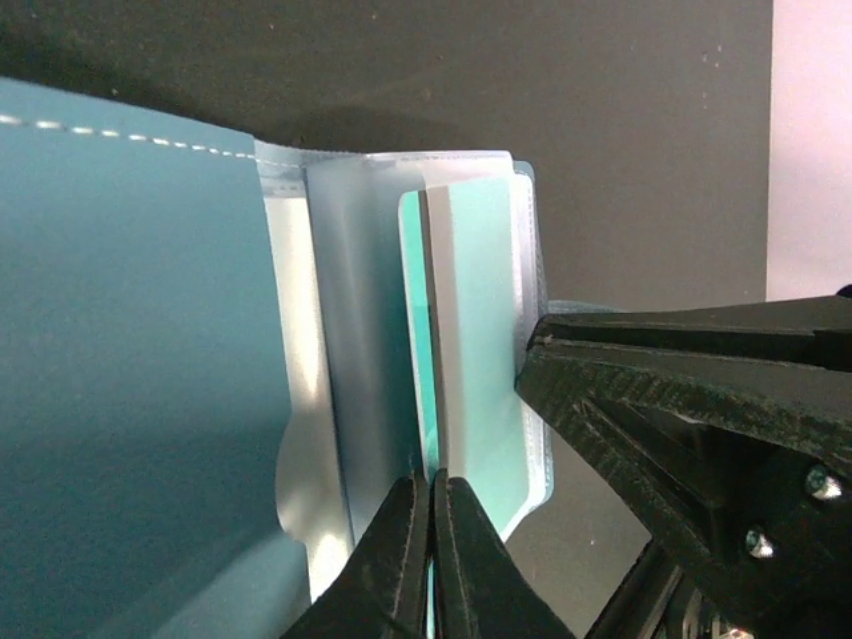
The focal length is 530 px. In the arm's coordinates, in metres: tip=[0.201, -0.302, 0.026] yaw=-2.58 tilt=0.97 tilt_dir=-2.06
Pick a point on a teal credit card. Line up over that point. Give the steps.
Teal credit card: at (479, 346)
Spot straight below the gripper: (374, 487)
Offset right in the picture ≈ 0.019 m
Offset up in the picture ≈ 0.028 m
Picture right, in the arm's axes = (cos(yaw), sin(yaw)) = (cos(-2.58), sin(-2.58)) = (-0.846, -0.533)
Picture up, in the arm's axes = (-sin(yaw), cos(yaw)) = (0.533, -0.846)
Move = offset right × picture right + offset up × picture up = 0.019 × (-0.846, -0.533) + 0.028 × (0.533, -0.846) = (-0.001, -0.034) m
Target = tip + move = (0.201, -0.302) + (-0.001, -0.034) = (0.200, -0.336) m
Length of the move = √((-0.001)² + (-0.034)²) = 0.034 m
Lined up to begin with (within 0.02 m)? 0.034 ≥ 0.02, so no
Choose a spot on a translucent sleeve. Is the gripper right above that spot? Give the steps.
Translucent sleeve: at (353, 373)
Spot straight below the gripper: (374, 487)
Offset right in the picture ≈ -0.010 m
Offset up in the picture ≈ 0.025 m
Picture right, in the arm's axes = (cos(yaw), sin(yaw)) = (cos(-2.58), sin(-2.58)) = (-0.846, -0.533)
Picture up, in the arm's axes = (-sin(yaw), cos(yaw)) = (0.533, -0.846)
Move = offset right × picture right + offset up × picture up = -0.010 × (-0.846, -0.533) + 0.025 × (0.533, -0.846) = (0.022, -0.016) m
Target = tip + move = (0.201, -0.302) + (0.022, -0.016) = (0.223, -0.318) m
Length of the move = √(0.022² + (-0.016)²) = 0.027 m
Lined up (within 0.02 m)? 0.027 ≥ 0.02, so no
